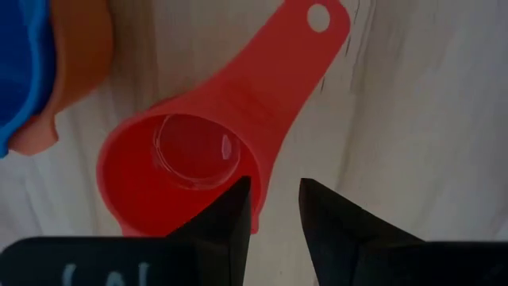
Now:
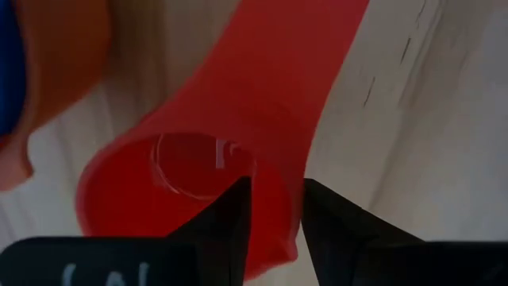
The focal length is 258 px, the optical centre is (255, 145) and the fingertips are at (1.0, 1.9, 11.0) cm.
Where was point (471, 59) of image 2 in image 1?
[404, 51]
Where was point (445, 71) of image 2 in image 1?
[384, 62]
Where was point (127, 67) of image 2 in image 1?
[127, 67]
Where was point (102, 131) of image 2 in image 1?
[108, 120]
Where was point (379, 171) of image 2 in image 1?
[340, 157]
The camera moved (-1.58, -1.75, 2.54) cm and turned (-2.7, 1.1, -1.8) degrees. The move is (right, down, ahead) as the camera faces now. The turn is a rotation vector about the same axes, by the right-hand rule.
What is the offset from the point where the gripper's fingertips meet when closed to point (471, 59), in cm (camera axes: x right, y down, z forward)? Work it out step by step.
Same point in image 1: (404, 51)
Lens distortion: small
With the camera's turn undone = (404, 51) rotated by (2.7, -1.1, 1.8) degrees = (403, 43)
Disparity in x = 403 - 471 = -68 px
Pixels from centre = 403 - 255 = 148 px
Depth = (focal length × move right - pixels from centre × move ahead) / disparity = (258 × (-1.58) - 148 × 2.54) / (-68) = (-407.64 - 375.92) / (-68) = -783.56 / (-68) = 11.5 cm
Right of the camera ≈ 9.8 cm
Down from the camera ≈ -3.9 cm
Offset = (right, down, depth) - fingertips = (9.8, -3.9, 11.5) - (1.0, 1.9, 11.0) = (8.8, -5.8, 0.5) cm
Between the fingers? no
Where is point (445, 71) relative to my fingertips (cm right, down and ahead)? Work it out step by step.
Same point in image 1: (384, 62)
Lens distortion: small
With the camera's turn undone = (384, 62) rotated by (2.7, -1.1, 1.8) degrees = (383, 53)
Disparity in x = 383 - 445 = -62 px
Pixels from centre = 383 - 255 = 128 px
Depth = (focal length × move right - pixels from centre × move ahead) / disparity = (258 × (-1.58) - 128 × 2.54) / (-62) = (-407.64 - 325.12) / (-62) = -732.76 / (-62) = 11.8 cm
Right of the camera = (x - centre x) × depth / focal length = (445 - 255) × 11.8 / 258 = 8.7 cm
Down from the camera = (y - centre y) × depth / focal length = (71 - 145) × 11.8 / 258 = -3.4 cm
Offset = (right, down, depth) - fingertips = (8.7, -3.4, 11.8) - (1.0, 1.9, 11.0) = (7.7, -5.3, 0.8) cm
Between the fingers? no
